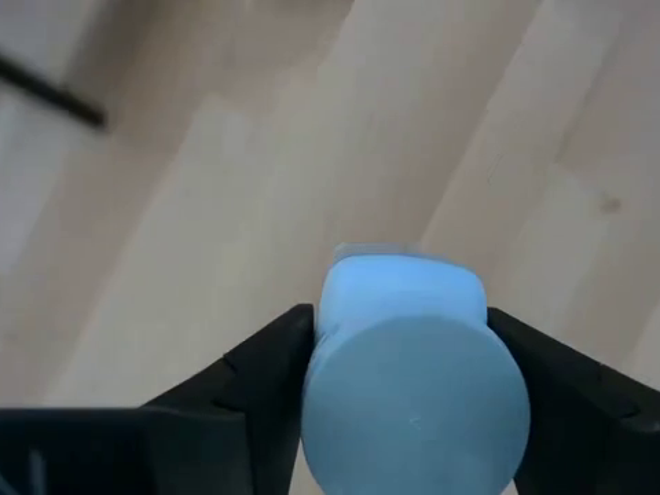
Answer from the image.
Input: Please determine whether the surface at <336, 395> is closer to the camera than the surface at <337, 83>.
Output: yes
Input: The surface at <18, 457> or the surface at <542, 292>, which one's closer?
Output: surface at <18, 457>
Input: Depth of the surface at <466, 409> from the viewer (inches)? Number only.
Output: 2.9
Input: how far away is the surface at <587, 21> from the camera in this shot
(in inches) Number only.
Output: 9.6
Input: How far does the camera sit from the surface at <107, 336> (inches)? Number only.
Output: 9.6
